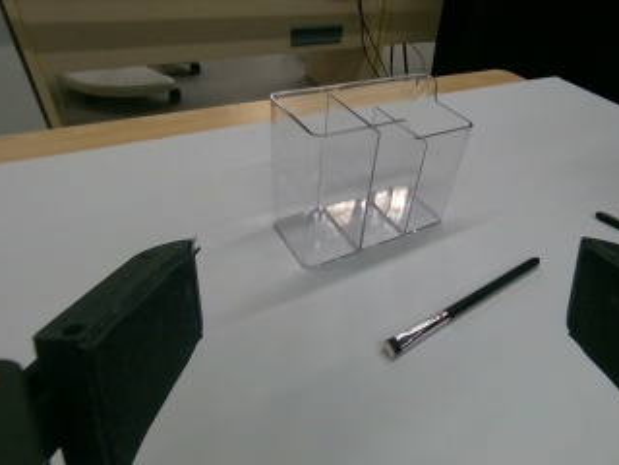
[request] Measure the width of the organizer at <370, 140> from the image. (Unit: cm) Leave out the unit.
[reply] 13.3
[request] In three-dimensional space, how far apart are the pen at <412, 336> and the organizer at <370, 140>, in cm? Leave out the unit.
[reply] 11.7
